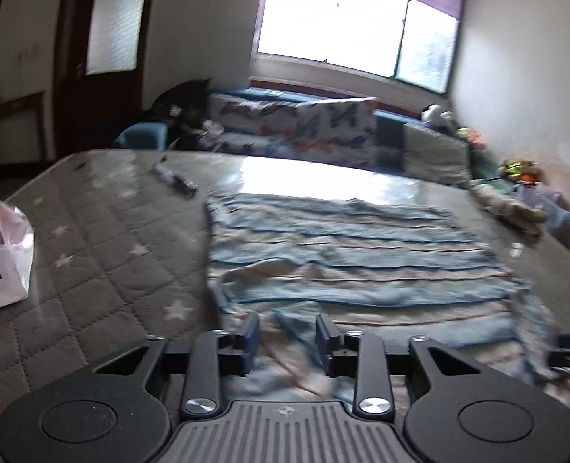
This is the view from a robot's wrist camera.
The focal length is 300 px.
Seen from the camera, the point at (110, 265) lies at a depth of 0.26 m.
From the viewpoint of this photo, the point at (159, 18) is 1.57 m away.
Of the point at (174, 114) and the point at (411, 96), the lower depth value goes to the point at (174, 114).
